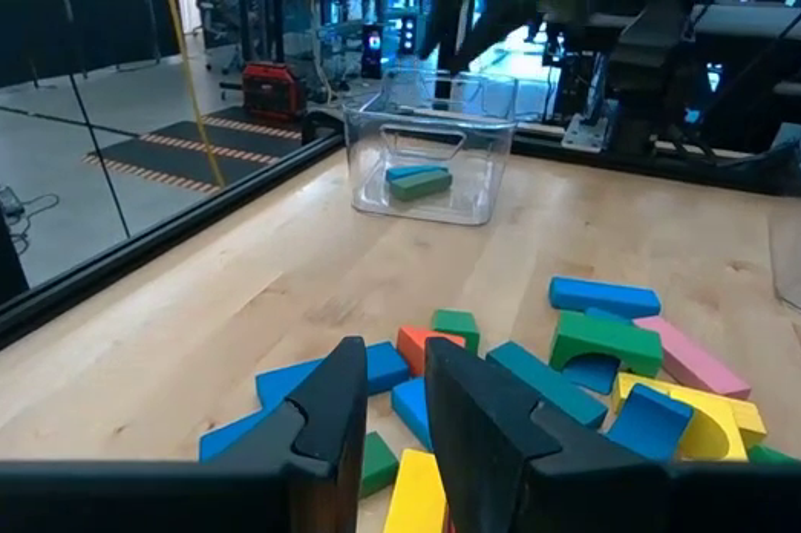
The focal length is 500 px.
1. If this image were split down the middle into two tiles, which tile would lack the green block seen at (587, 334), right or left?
Left.
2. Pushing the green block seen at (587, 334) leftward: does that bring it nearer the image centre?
Yes.
